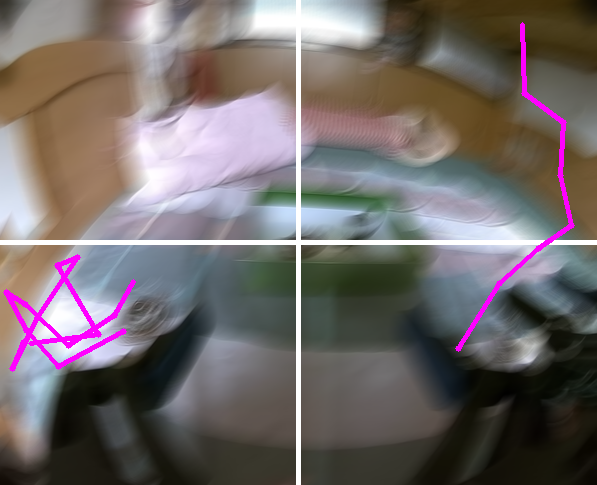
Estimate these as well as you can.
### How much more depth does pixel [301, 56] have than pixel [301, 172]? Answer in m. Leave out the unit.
0.240

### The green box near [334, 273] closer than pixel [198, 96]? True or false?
true

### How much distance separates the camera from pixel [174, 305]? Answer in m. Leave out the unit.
0.320

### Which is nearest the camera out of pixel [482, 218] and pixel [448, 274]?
pixel [448, 274]

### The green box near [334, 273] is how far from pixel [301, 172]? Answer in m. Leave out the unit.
0.460

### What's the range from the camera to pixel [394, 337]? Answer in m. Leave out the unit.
0.305

